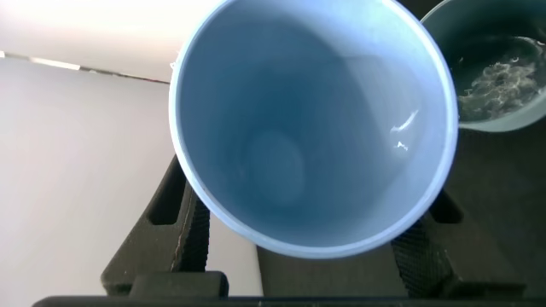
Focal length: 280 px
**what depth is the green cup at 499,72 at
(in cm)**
20 cm

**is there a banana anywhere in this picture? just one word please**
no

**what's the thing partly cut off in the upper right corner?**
it's a greenish cup with something clear and shiny inside.

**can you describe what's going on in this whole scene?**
a light blue cup fills the middle of the view, right between two dark gripper fingers, and it looks empty inside. a greenish cup with something clear and shiny in it is partly cut off at the upper right. the background is a pale surface on the left and a dark one on the right.

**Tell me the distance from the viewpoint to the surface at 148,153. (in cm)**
39 cm

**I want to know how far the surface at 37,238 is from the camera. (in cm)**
32 cm

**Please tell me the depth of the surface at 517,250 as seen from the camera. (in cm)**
20 cm

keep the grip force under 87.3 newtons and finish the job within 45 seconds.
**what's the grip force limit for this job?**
the grip force has to stay under 87.3 newtons.

